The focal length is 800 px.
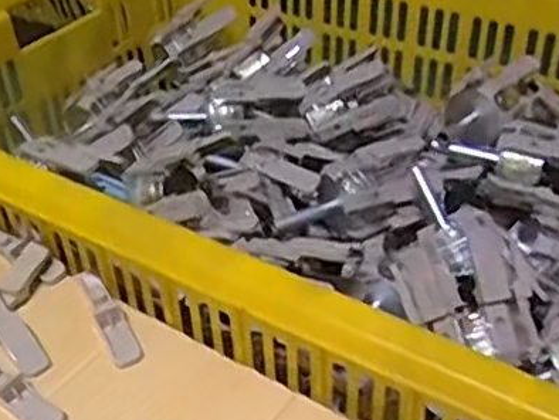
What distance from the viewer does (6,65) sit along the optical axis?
892 mm

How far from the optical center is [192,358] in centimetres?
57.2

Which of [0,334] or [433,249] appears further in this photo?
[433,249]

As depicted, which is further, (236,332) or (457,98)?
(457,98)

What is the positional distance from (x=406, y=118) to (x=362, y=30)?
147 mm

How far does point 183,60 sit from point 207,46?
3.7cm

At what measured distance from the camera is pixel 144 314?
610mm

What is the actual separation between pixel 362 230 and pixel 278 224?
83 millimetres

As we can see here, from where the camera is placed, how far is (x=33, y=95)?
0.963m

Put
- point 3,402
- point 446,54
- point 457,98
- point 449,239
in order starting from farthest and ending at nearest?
point 446,54 → point 457,98 → point 449,239 → point 3,402

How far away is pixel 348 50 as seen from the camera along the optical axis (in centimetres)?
107.3

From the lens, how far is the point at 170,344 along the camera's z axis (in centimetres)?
58.4

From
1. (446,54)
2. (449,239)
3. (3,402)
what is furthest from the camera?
(446,54)

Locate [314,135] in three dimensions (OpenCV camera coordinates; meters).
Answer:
(0.038, -0.081, 0.874)

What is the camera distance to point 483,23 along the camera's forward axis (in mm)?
956

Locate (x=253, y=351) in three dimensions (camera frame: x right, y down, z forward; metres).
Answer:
(-0.019, 0.101, 0.567)

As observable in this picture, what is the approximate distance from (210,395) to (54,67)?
573 millimetres

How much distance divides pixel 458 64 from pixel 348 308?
622 millimetres

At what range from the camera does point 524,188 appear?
760mm

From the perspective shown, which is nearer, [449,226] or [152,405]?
[152,405]

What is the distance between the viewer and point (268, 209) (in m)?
0.797

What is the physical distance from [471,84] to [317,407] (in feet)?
1.483

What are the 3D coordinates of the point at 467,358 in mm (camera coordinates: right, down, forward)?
(98, 77, 414)
